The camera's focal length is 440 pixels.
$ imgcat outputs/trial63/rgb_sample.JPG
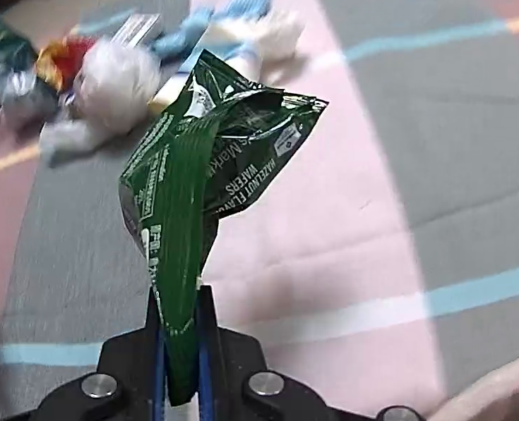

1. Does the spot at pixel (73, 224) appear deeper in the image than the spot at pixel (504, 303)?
yes
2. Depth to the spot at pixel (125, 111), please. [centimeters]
33.0 cm
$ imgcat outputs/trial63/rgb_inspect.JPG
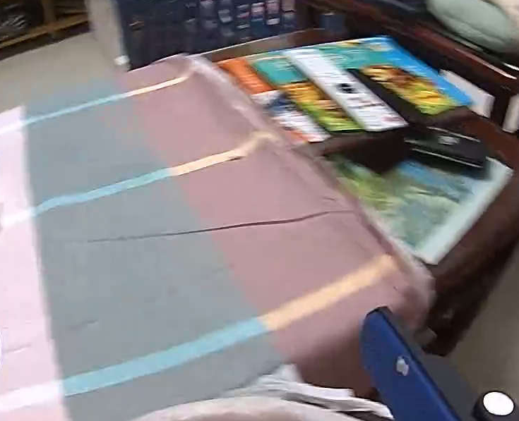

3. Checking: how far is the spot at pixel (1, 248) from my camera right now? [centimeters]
36.7 cm
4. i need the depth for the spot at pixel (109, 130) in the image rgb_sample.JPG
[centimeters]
34.6 cm
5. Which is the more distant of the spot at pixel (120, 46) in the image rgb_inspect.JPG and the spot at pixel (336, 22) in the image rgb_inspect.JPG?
the spot at pixel (120, 46) in the image rgb_inspect.JPG
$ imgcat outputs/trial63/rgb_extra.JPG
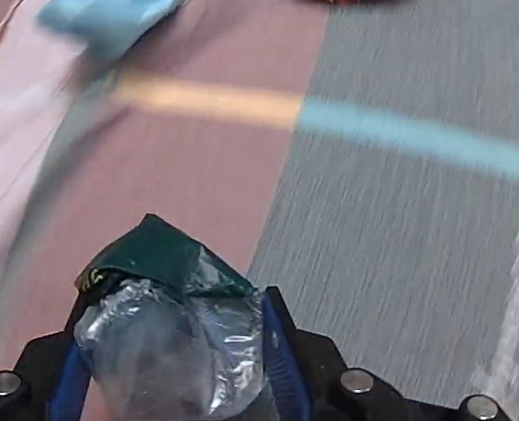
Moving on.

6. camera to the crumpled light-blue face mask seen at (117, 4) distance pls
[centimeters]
18.2 cm
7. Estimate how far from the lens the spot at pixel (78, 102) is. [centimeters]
21.1 cm
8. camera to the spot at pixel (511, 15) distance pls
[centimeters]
20.1 cm
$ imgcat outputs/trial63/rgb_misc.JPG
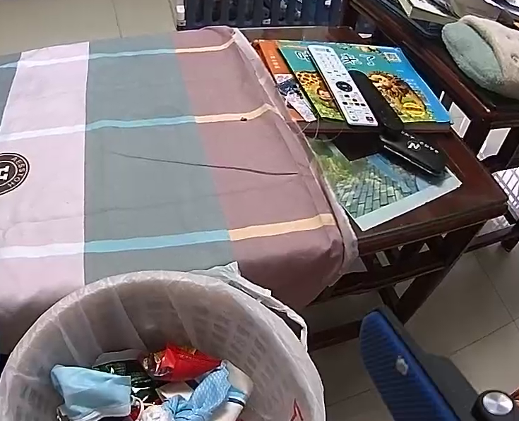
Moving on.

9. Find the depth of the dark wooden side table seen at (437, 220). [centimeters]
54.8 cm
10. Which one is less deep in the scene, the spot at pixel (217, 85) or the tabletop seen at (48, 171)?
the tabletop seen at (48, 171)
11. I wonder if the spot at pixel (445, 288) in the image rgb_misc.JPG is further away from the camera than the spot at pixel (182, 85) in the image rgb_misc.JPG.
yes
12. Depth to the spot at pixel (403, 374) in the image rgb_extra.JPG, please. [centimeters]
15.4 cm
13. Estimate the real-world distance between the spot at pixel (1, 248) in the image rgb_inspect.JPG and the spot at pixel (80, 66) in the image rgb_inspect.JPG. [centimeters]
176.3 cm
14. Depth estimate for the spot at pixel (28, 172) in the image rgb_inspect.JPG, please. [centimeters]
45.8 cm
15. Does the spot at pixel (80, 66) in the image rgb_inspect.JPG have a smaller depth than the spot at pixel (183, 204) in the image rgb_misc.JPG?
no
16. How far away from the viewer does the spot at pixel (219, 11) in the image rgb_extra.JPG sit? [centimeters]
22.6 cm
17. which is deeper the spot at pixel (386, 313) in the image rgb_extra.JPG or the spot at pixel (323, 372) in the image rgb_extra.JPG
the spot at pixel (386, 313) in the image rgb_extra.JPG
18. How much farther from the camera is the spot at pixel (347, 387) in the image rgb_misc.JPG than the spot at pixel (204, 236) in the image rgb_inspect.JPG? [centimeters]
45.8 cm
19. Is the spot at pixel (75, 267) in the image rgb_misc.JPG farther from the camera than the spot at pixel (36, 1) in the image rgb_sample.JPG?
no
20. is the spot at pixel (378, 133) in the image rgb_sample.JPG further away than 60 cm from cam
no
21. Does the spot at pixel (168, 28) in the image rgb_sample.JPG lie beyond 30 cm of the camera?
yes
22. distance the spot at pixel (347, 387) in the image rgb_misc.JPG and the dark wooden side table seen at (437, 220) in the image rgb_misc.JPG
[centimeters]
46.2 cm
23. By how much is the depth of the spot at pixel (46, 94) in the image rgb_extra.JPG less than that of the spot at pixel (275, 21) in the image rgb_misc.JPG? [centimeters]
160.1 cm
